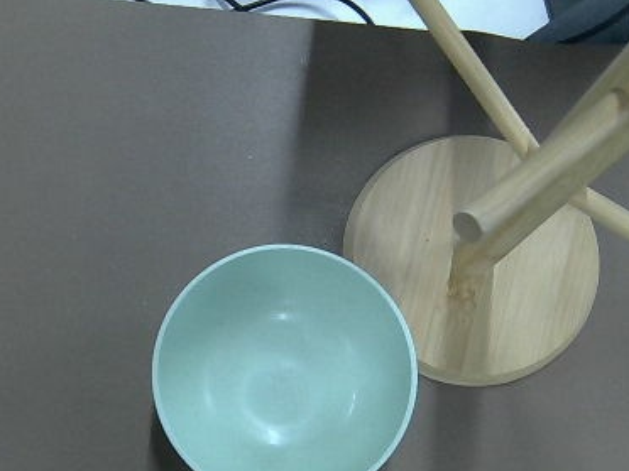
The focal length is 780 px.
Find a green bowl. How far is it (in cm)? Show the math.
Location: (283, 375)
Edges: (153, 375), (416, 375)
Span in the image = 416 − 153 = 263 px
Actual span ≈ 13.3 cm
Distance from the camera = focal length × actual span ÷ span in the image = 780 × 13.3 ÷ 263 = 39.4 cm
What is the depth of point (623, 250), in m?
0.468
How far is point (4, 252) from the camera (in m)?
0.459
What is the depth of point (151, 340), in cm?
45.2
